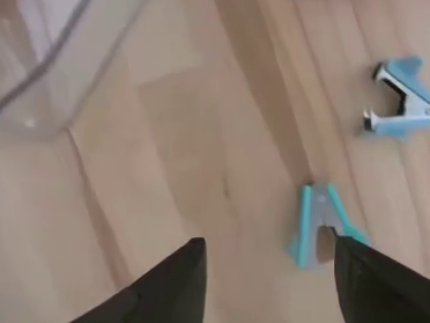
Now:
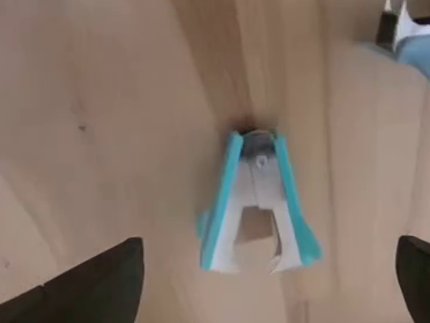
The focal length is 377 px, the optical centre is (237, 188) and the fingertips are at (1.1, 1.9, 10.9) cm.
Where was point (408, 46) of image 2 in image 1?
[379, 127]
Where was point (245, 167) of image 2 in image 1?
[314, 202]
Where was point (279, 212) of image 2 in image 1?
[337, 227]
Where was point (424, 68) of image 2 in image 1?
[392, 137]
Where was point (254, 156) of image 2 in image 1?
[318, 196]
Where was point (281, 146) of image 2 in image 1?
[331, 188]
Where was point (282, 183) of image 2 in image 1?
[336, 209]
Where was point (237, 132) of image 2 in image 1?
[306, 185]
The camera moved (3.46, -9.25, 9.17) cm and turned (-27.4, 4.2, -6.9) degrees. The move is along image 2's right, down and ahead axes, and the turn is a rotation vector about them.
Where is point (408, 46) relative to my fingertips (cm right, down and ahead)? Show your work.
In image 1: (379, 127)
Lens distortion: small
With the camera's turn undone = (379, 127) rotated by (27.4, -4.2, 6.9) degrees = (393, -64)
Parallax in y = -64 - 46 = -110 px
Pixels from centre = -64 - 188 = -252 px
Depth = (focal length * move down - pixels from centre * move ahead) / parallax = (377 * (-9.25) - (-252) * 9.17) / (-110) = (-3487.25 - (-2310.84)) / (-110) = -1176.41 / (-110) = 10.7 cm
Right of the camera = (x - centre x) * depth / focal length = (408 - 237) * 10.7 / 377 = 4.9 cm
Down from the camera = (y - centre y) * depth / focal length = (46 - 188) * 10.7 / 377 = -4.0 cm
Offset = (right, down, depth) - fingertips = (4.9, -4.0, 10.7) - (1.1, 1.9, 10.9) = (3.8, -5.9, -0.2) cm
Would the fingertips close on that exact spot? no
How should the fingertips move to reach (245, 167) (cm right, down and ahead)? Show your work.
In image 1: (314, 202)
Lens distortion: small
With the camera's turn undone = (314, 202) rotated by (27.4, -4.2, 6.9) degrees = (300, 20)
Parallax in y = 20 - 167 = -147 px
Pixels from centre = 20 - 188 = -168 px
Depth = (focal length * move down - pixels from centre * move ahead) / parallax = (377 * (-9.25) - (-168) * 9.17) / (-147) = (-3487.25 - (-1540.56)) / (-147) = -1946.69 / (-147) = 13.2 cm
Right of the camera = (x - centre x) * depth / focal length = (245 - 237) * 13.2 / 377 = 0.3 cm
Down from the camera = (y - centre y) * depth / focal length = (167 - 188) * 13.2 / 377 = -0.7 cm
Offset = (right, down, depth) - fingertips = (0.3, -0.7, 13.2) - (1.1, 1.9, 10.9) = (-0.8, -2.6, 2.3) cm
Would the fingertips close on that exact spot? no
